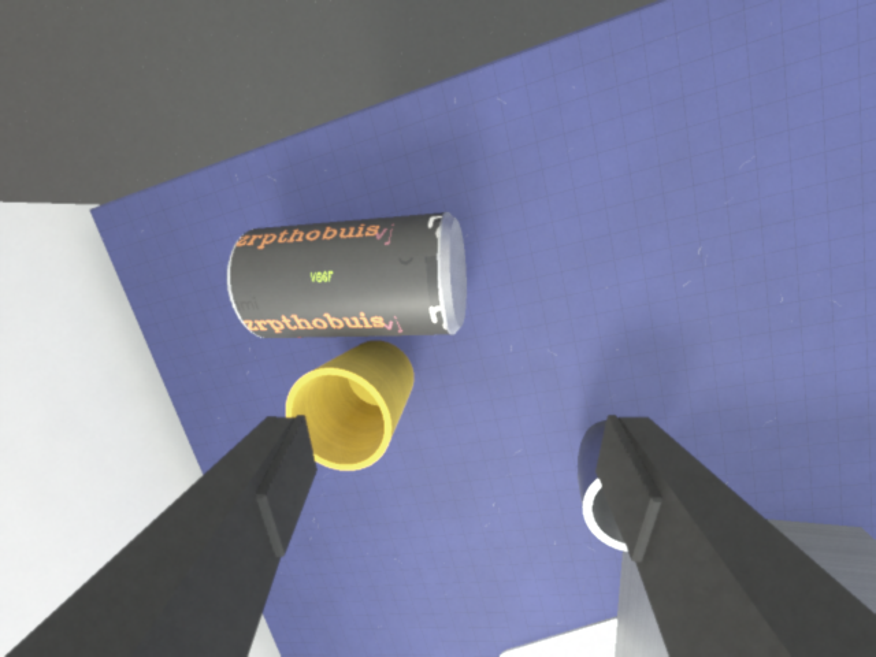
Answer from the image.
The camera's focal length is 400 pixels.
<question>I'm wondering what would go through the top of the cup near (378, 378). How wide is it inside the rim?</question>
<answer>54 mm</answer>
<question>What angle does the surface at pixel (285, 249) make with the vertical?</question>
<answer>51°</answer>
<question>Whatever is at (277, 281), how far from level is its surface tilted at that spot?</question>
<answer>9°</answer>
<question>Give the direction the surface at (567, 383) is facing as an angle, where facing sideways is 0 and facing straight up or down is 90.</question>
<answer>90°</answer>
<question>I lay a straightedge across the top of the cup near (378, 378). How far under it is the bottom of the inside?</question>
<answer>65 mm</answer>
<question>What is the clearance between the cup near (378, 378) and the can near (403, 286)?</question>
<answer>10 mm</answer>
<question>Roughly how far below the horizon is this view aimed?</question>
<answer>71°</answer>
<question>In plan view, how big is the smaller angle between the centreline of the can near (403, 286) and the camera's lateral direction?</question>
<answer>4°</answer>
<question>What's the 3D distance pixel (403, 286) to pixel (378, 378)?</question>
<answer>56 mm</answer>
